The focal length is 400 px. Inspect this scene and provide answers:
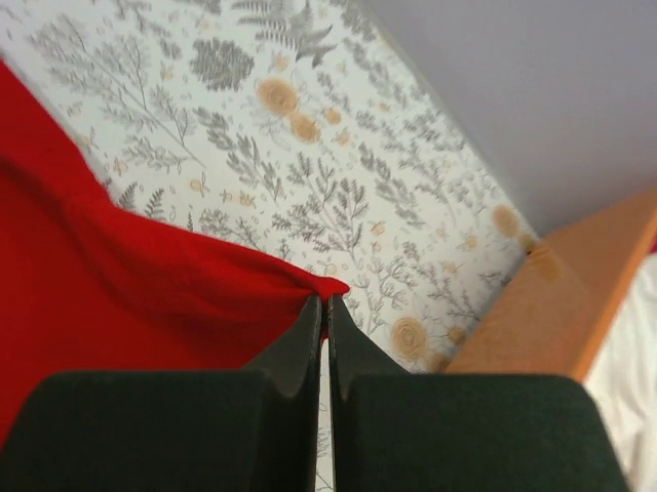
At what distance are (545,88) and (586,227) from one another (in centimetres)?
15.5

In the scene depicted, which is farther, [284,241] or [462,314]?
[462,314]

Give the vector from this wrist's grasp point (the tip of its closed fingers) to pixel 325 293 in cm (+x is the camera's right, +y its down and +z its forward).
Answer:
(0.0, -0.3, -0.2)

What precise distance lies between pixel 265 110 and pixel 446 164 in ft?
0.692

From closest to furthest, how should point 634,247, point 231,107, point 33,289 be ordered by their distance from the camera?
point 33,289
point 634,247
point 231,107

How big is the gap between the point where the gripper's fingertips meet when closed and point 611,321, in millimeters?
185

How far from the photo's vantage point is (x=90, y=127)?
0.310 m

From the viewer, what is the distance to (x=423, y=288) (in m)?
0.392

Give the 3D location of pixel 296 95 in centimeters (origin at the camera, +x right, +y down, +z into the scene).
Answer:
(-3.3, -15.4, 40.1)

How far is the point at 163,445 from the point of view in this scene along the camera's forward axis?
30 mm

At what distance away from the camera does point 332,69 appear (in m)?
0.431

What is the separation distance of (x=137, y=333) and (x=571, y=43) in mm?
461

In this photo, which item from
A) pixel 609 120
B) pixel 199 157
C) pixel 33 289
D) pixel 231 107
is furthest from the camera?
pixel 609 120

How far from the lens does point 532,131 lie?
1.508 ft

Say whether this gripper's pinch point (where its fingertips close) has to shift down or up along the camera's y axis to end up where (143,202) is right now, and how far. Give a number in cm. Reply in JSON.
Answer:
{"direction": "up", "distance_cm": 5.6}

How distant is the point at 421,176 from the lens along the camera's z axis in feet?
1.432

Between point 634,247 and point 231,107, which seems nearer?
point 634,247

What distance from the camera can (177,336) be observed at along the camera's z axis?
0.260 meters

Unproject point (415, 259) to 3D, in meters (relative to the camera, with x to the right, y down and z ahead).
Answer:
(0.085, 0.009, 0.399)

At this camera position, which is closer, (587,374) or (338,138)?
(587,374)

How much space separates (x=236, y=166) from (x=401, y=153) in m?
0.183

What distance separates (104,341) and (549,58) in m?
0.473

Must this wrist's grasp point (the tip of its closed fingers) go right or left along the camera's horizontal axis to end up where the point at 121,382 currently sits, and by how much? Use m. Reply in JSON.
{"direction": "left", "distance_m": 0.016}

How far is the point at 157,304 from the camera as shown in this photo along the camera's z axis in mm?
257

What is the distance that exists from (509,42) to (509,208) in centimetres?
18.2

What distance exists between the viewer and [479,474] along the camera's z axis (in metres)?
0.029

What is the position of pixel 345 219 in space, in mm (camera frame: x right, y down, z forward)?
(16, -29, 380)
